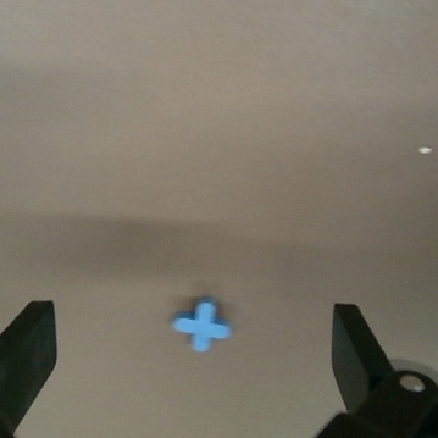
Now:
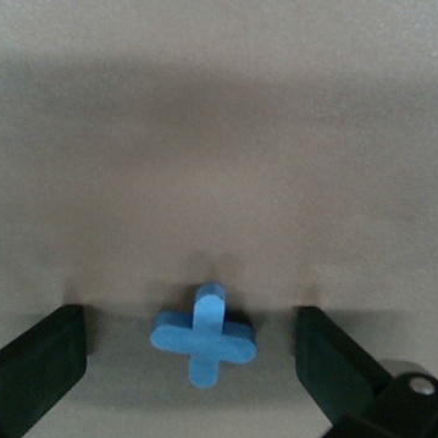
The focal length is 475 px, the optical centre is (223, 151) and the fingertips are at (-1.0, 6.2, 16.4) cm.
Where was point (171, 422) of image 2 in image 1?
[179, 371]
